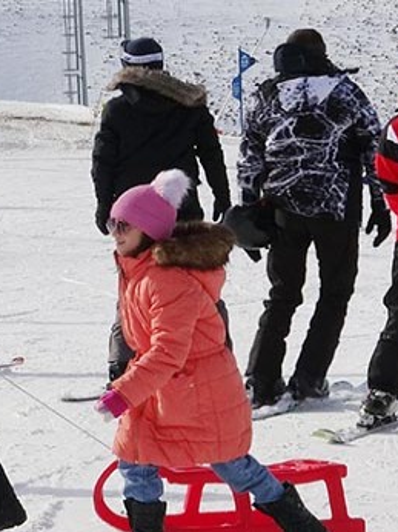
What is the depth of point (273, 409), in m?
12.945
